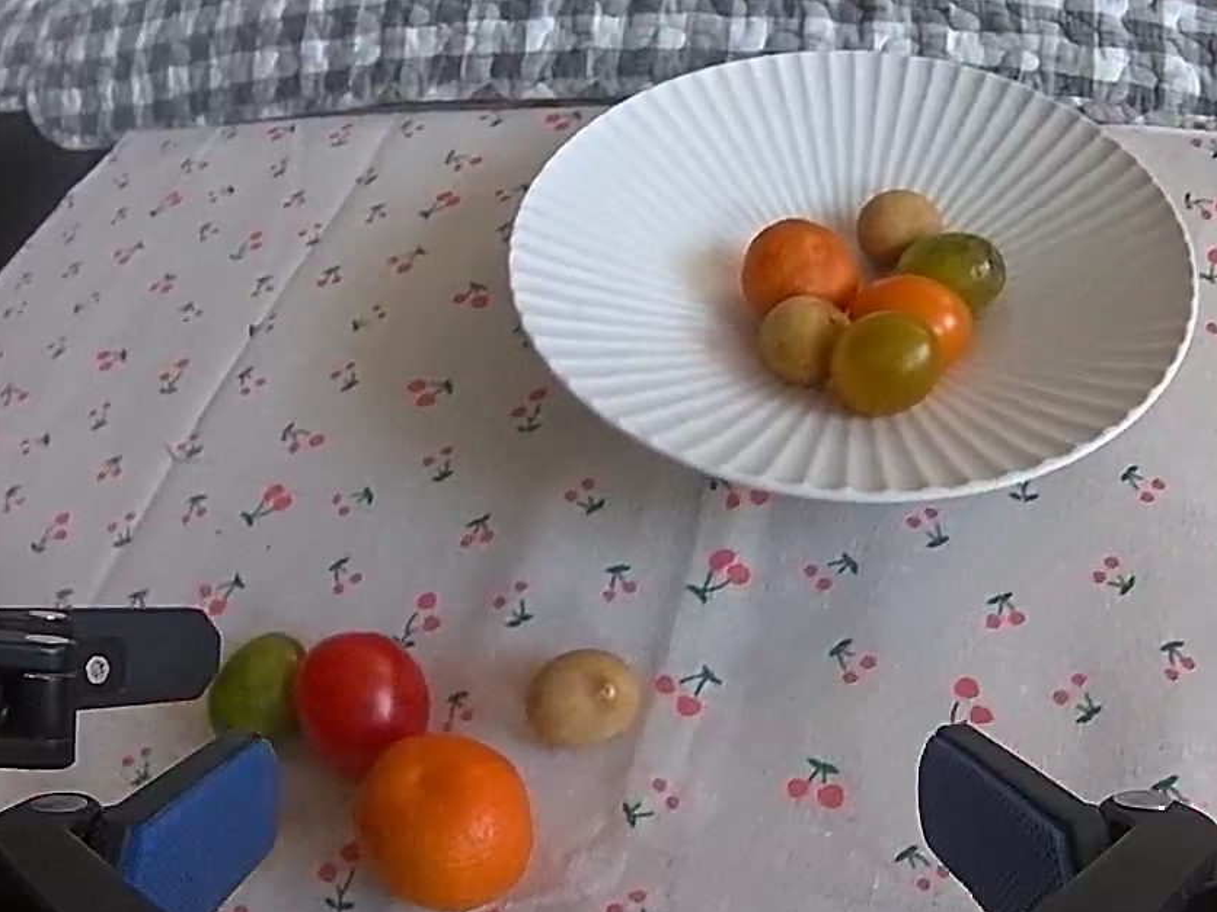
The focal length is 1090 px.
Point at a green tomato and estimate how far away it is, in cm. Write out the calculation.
Position in the image: (960, 259)
Endpoints: (917, 240), (1002, 289)
Apparent span = √((1002 − 917)² + (289 − 240)²) = 98 px
Actual span ≈ 3.1 cm
Depth = focal length × actual span ÷ apparent span = 1090 × 3.1 ÷ 98 = 34.5 cm
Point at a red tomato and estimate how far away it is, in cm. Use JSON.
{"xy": [361, 693], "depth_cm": 26.8}
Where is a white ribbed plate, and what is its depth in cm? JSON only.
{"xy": [644, 213], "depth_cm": 37.0}
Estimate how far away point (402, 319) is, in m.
0.40
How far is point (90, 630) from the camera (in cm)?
19.2
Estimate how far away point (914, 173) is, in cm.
37.4
